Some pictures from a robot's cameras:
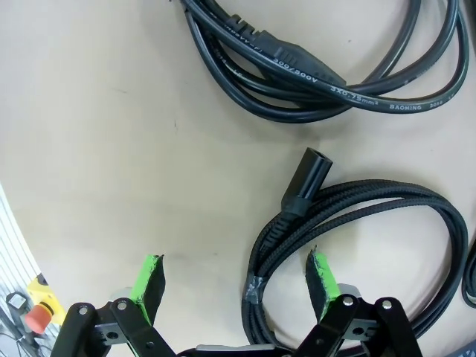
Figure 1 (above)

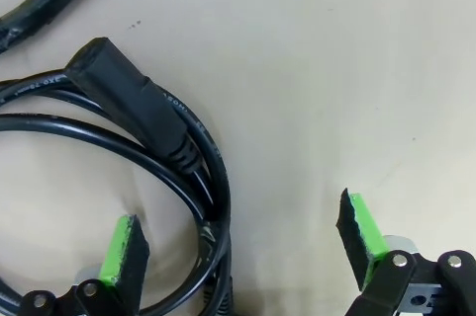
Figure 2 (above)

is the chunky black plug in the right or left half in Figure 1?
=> right
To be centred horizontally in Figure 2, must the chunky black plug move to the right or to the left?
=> right
